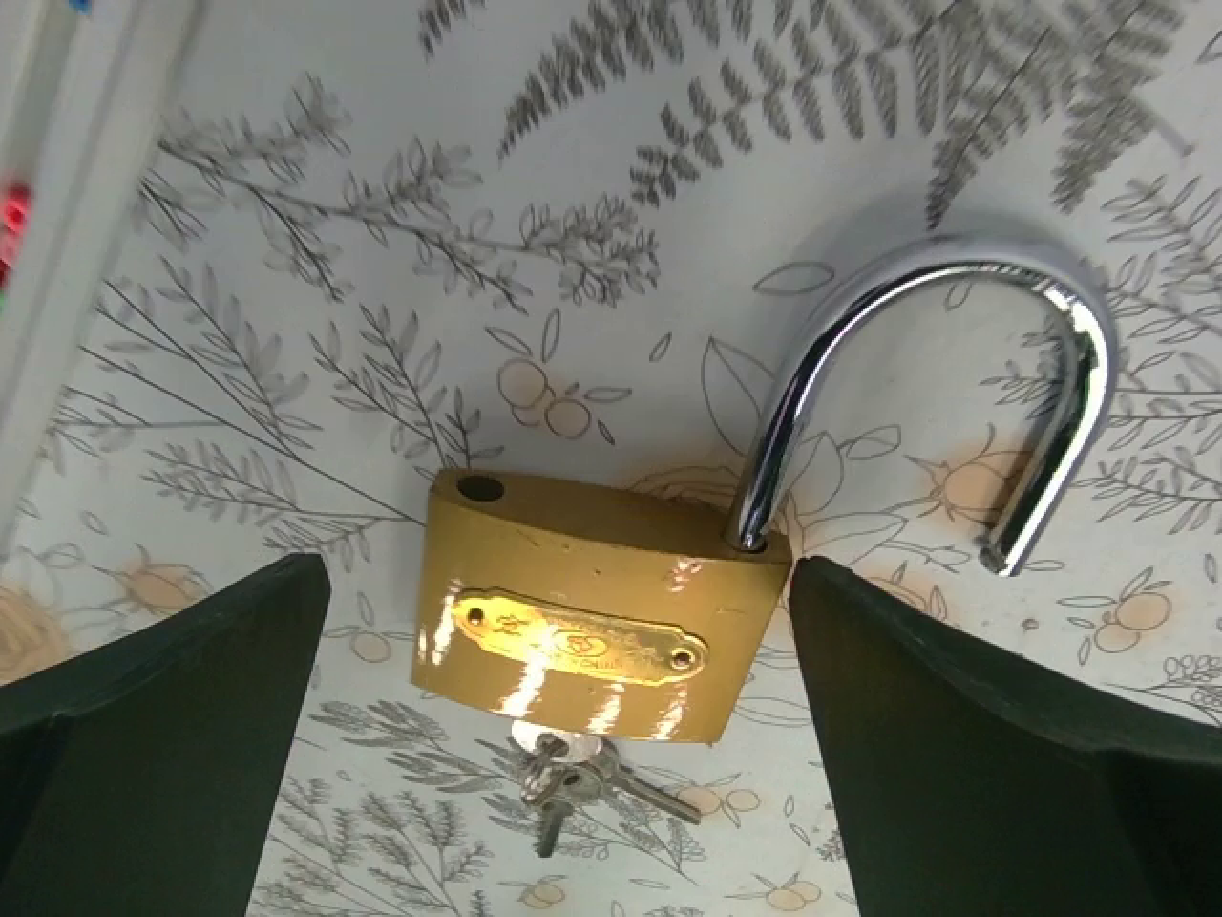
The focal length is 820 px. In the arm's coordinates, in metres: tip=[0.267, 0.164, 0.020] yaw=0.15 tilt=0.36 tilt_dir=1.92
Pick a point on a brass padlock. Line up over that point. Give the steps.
Brass padlock: at (602, 591)
Where the gripper would land: (557, 570)
Error right in the picture ≈ 0.009 m
Error up in the picture ≈ -0.002 m
Picture right, in the arm's axes = (cos(yaw), sin(yaw)) = (cos(0.15), sin(0.15)) = (0.989, 0.149)
Picture up, in the arm's axes = (-sin(yaw), cos(yaw)) = (-0.149, 0.989)
Move = error right * picture right + error up * picture up = 0.009 * (0.989, 0.149) + (-0.002) * (-0.149, 0.989) = (0.009, -0.001) m
New position = tip + move = (0.267, 0.164) + (0.009, -0.001) = (0.276, 0.163) m
Distance to move = sqrt(0.009^2 + (-0.001)^2) = 0.009 m
Lined up already (within 0.02 m)? 0.009 < 0.02, so yes
